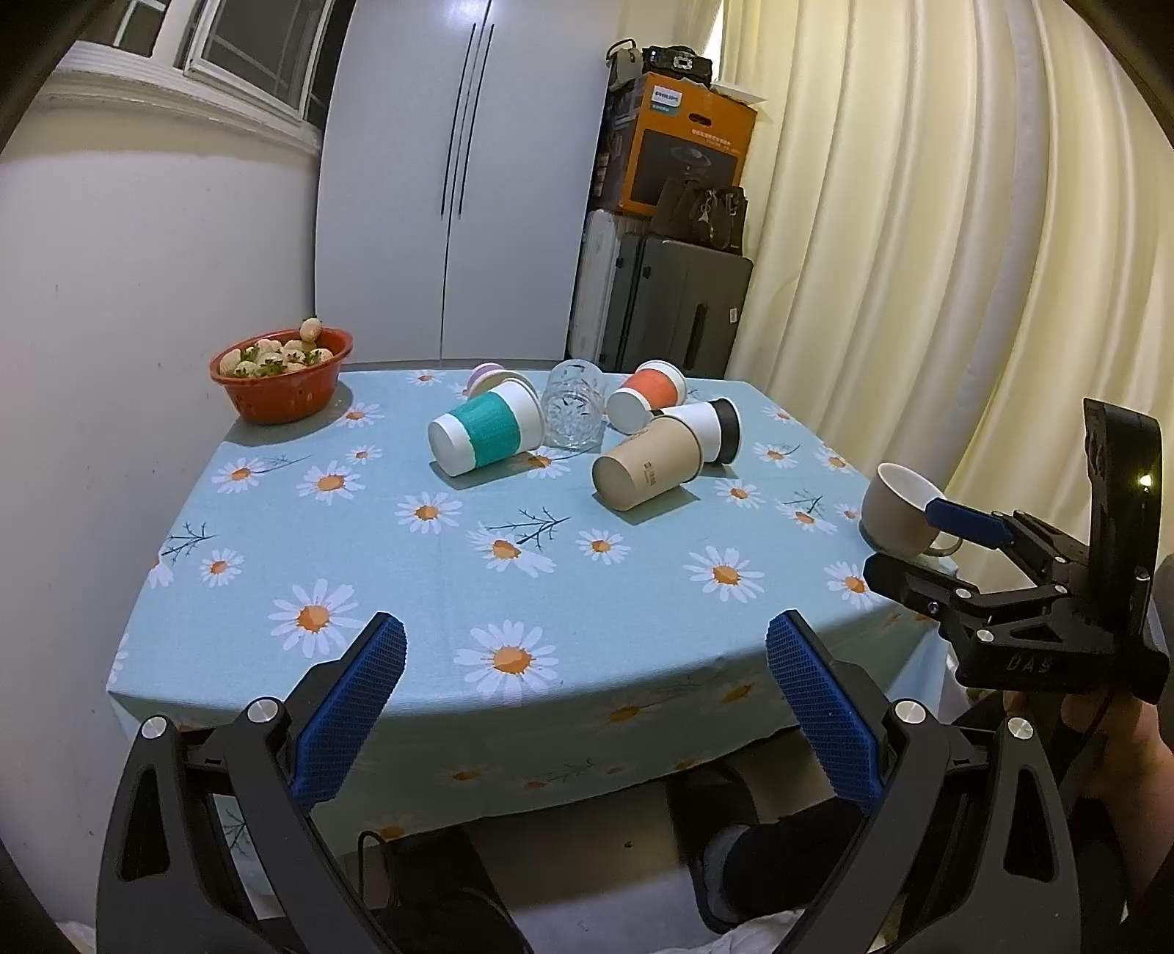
Operator: Suppose a robot labels objects in order along a horizontal pass, and the beige mug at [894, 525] gets a later label than the teal-banded cup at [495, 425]. Did it start at the right or left?
Robot: Left
Operator: Would a person facing the camera need to reach to their left to get the beige mug?
Robot: Yes
